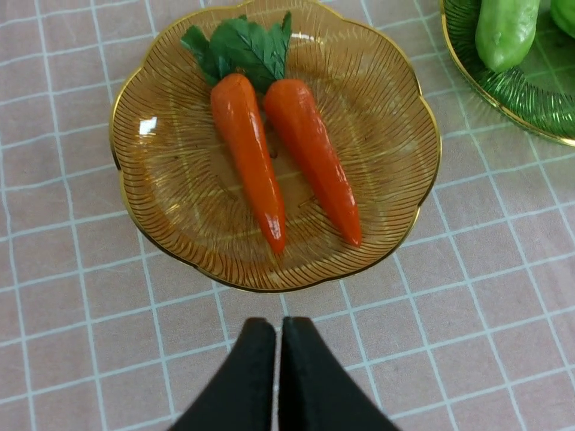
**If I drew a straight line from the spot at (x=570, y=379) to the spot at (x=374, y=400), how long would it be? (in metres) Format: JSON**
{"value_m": 0.145}

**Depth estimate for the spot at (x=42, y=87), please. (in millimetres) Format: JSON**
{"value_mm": 451}

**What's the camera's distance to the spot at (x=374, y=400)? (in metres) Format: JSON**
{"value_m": 0.389}

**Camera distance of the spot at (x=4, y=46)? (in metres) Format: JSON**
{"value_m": 0.462}

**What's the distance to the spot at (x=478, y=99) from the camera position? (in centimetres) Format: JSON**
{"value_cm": 47.0}

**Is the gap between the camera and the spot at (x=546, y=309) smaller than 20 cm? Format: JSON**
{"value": false}

